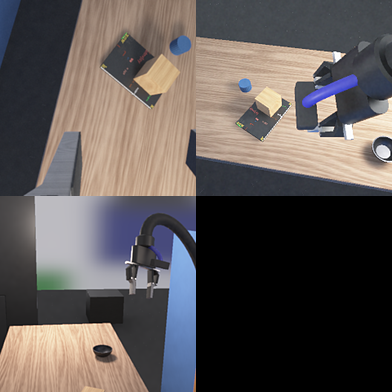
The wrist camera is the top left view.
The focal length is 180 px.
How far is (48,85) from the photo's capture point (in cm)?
108.4

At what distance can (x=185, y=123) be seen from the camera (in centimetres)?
49.9

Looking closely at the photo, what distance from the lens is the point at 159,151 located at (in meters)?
0.467

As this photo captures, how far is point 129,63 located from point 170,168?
0.955 feet

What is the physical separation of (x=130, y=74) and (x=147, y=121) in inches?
5.06

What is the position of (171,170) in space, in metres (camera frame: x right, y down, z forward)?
(0.191, 0.189, 0.473)

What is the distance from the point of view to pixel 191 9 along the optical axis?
54.0 centimetres

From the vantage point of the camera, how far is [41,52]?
1.089 metres

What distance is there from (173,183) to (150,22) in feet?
1.412

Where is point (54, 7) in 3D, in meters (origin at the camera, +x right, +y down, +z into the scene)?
(-0.280, -0.584, 1.140)

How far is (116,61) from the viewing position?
0.444 meters

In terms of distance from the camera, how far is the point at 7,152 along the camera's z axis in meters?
0.987

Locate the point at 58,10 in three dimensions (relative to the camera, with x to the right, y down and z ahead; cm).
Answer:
(-25.7, -56.6, 114.5)

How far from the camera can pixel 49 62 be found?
1.098 metres

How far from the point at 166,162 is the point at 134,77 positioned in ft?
0.774

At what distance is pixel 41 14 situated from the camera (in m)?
1.110
